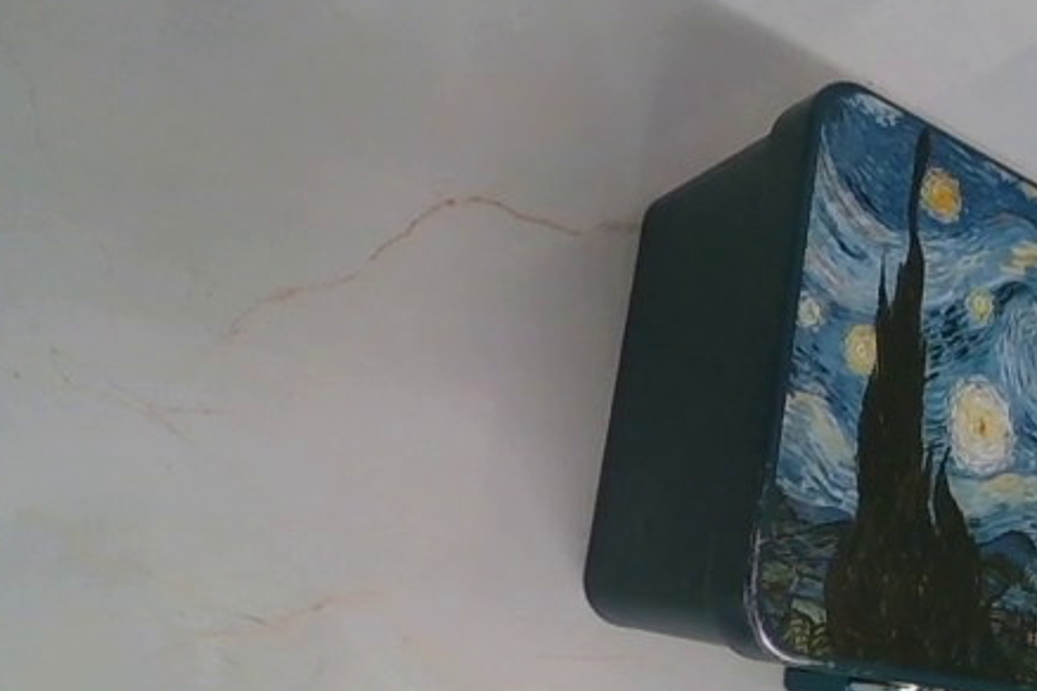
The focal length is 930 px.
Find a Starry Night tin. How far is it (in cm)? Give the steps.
Pixel: (924, 434)
Edges: (895, 689), (982, 154)
Apparent span = √((982 - 895)² + (689 - 154)²) = 542 px
Real span ≈ 12.9 cm
Depth = focal length × real span / apparent span = 930 × 12.9 / 542 = 22.1 cm
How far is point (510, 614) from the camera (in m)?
0.236
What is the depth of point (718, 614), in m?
0.190
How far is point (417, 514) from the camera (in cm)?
22.6
